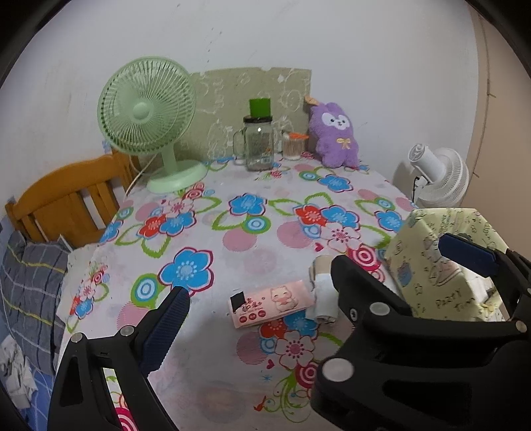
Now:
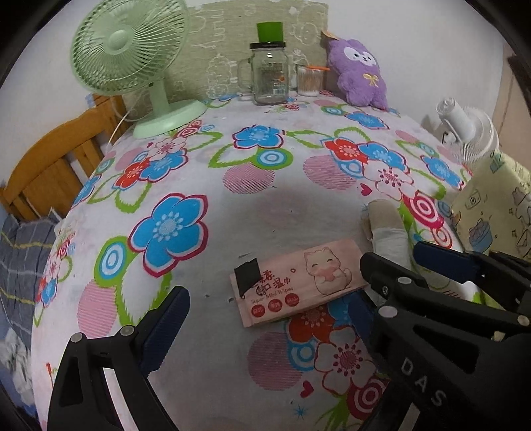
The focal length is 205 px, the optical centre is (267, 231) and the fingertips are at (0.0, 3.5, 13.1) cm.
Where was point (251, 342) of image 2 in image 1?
[239, 337]
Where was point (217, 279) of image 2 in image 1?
[220, 303]
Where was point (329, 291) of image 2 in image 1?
[283, 309]
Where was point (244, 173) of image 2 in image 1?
[236, 236]
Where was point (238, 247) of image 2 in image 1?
[232, 285]
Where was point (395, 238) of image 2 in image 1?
[328, 280]
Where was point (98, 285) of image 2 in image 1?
[135, 305]
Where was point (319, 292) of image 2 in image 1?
[277, 310]
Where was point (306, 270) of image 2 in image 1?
[271, 298]
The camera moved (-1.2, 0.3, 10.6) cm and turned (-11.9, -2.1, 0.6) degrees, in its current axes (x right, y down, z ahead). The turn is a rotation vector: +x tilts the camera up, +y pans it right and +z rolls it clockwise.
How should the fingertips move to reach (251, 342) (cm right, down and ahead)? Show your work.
In image 1: (239, 337)
Lens distortion: too large to triangulate
Depth by eye ≈ 11.1 cm
Right of the camera ≈ -1.0 cm
Down from the camera ≈ 6.7 cm
Offset = (right, down, depth) − fingertips = (-1.0, 6.7, 11.1) − (0.0, 3.5, 13.1) = (-1.0, 3.2, -2.0) cm
Between the fingers? no
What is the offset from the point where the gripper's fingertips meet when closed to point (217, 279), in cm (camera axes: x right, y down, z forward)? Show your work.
In image 1: (220, 303)
Lens distortion: too large to triangulate
Depth by eye ≈ 13.9 cm
Right of the camera ≈ -3.5 cm
Down from the camera ≈ 3.4 cm
Offset = (right, down, depth) − fingertips = (-3.5, 3.4, 13.9) − (0.0, 3.5, 13.1) = (-3.5, -0.1, 0.8) cm
Between the fingers? maybe
